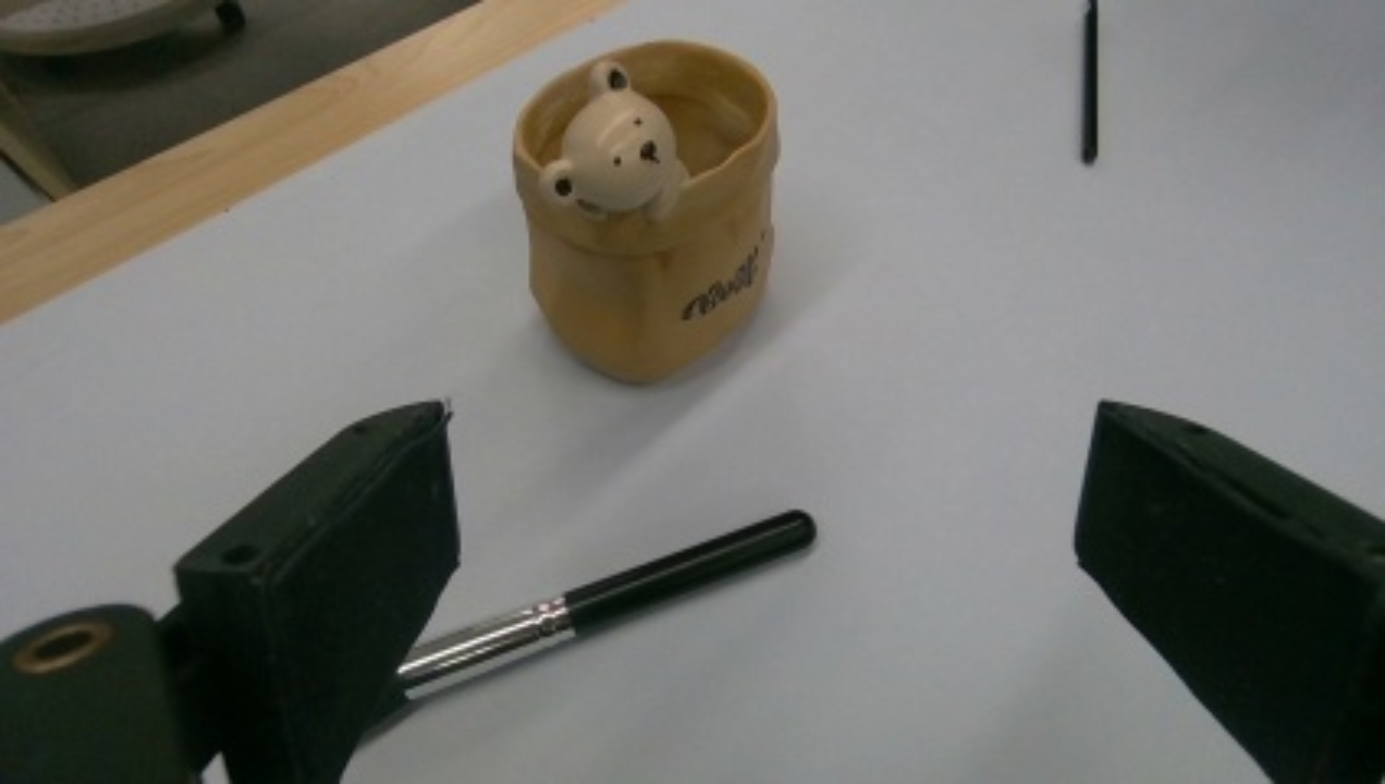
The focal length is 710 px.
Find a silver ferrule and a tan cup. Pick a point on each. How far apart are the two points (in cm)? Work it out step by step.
Silver ferrule: at (498, 641), depth ≈ 19.4 cm
Tan cup: at (648, 285), depth ≈ 20.4 cm
Difference across the image ≈ 10.7 cm
Depth difference = 20.4 - 19.4 = 1.0 cm
Straight-line distance = sqrt(difference across the image^2 + depth difference^2) = sqrt(10.7^2 + 1.0^2) = 10.7 cm
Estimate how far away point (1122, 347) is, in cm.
24.6
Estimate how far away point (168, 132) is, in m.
1.339
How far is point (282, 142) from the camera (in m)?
0.356
